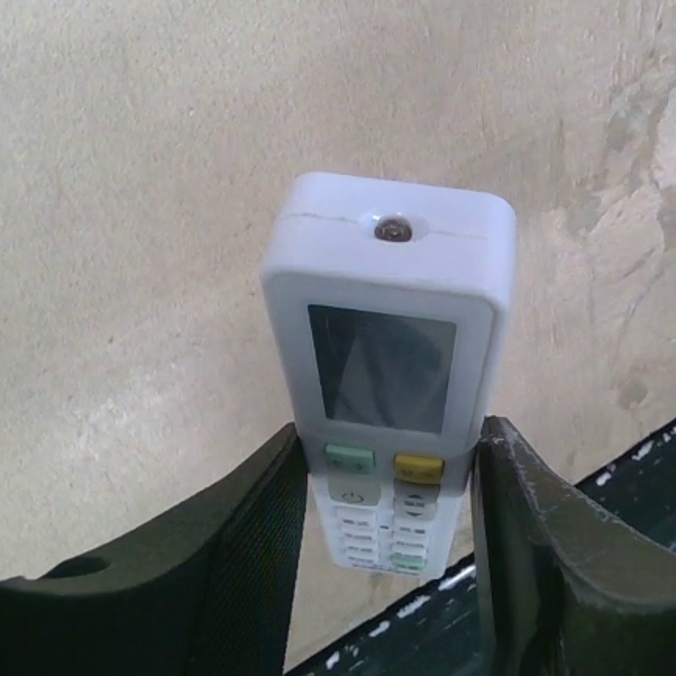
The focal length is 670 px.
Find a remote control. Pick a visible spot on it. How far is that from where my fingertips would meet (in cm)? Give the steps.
Where the fingertips would meet: at (400, 428), depth ≈ 14.8 cm
Remote control: at (386, 277), depth ≈ 8.7 cm
Ahead = object depth − fingertip depth = 8.7 − 14.8 = -6.1 cm
Right of the fingertips ≈ 0.1 cm
Down from the fingertips ≈ -3.0 cm
Straight-line distance = √(ahead² + right² + down²) = √((-6.1)² + 0.1² + (-3.0)²) = 6.8 cm
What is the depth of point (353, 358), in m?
0.102
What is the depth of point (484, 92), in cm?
20.4
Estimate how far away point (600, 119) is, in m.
0.223
